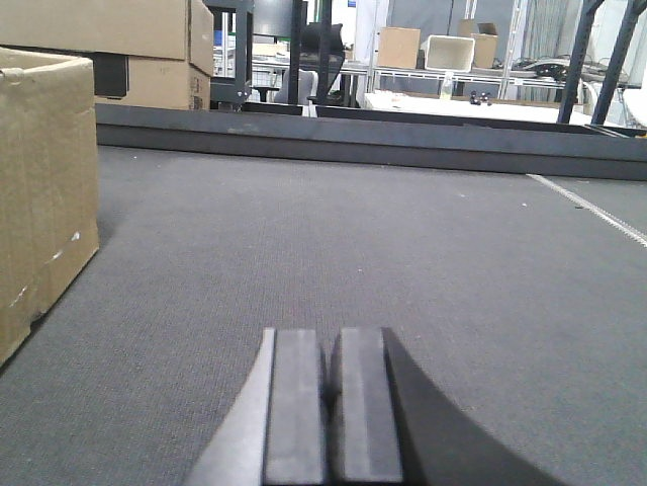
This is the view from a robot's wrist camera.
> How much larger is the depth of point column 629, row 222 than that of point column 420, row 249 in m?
0.144
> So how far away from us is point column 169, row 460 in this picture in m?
0.281
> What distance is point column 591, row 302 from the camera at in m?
0.497
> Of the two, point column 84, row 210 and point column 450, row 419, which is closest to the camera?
point column 450, row 419
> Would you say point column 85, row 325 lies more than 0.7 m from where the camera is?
No.
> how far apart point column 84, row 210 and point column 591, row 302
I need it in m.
0.493
